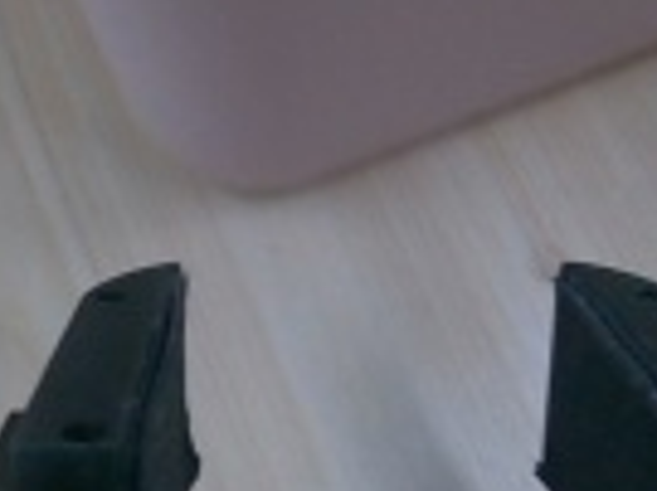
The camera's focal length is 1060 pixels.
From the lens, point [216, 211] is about 16.7 centimetres away.
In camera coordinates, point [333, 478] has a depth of 14.9 centimetres.
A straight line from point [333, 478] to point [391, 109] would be 5.4 centimetres long.
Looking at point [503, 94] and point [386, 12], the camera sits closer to point [386, 12].
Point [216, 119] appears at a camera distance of 14.9 centimetres.
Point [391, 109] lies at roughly 15.5 centimetres from the camera.
